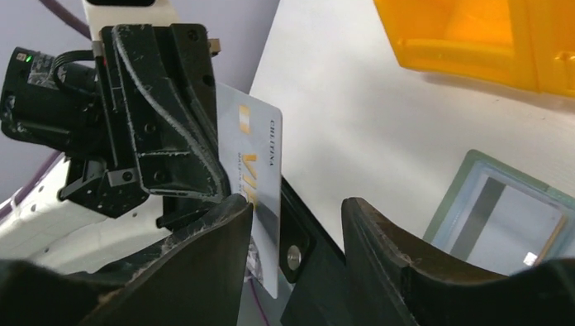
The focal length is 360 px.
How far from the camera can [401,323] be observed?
0.197 ft

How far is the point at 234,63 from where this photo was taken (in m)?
0.67

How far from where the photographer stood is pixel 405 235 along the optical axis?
9.6 centimetres

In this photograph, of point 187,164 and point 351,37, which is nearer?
point 187,164

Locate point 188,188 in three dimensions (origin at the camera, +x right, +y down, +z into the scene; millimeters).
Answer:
(-54, 14, 197)

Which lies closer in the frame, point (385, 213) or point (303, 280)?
point (385, 213)

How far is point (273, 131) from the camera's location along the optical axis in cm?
12.9

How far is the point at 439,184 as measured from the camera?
28.0 cm

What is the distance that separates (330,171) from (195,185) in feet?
0.79

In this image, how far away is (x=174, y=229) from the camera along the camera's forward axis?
0.41 metres

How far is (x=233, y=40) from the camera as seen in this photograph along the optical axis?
25.62 inches

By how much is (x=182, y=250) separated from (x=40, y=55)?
253 mm

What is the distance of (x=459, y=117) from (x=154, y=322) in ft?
0.89

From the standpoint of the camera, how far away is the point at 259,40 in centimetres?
66.8

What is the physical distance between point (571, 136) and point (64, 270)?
494 millimetres

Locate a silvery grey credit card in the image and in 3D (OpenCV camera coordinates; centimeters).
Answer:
(258, 169), at (-1.2, 0.2, 14.4)

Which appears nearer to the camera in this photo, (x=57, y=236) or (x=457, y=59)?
(x=457, y=59)

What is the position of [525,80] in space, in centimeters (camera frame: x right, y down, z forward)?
(13.9, -4.8, 20.1)
